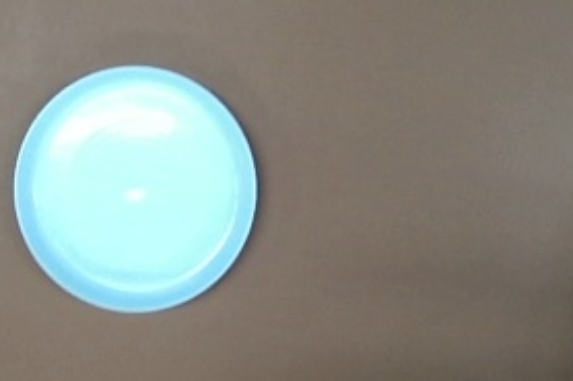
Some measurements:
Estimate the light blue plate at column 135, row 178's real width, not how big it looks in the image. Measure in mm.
185 mm
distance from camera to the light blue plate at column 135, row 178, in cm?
61.4 cm
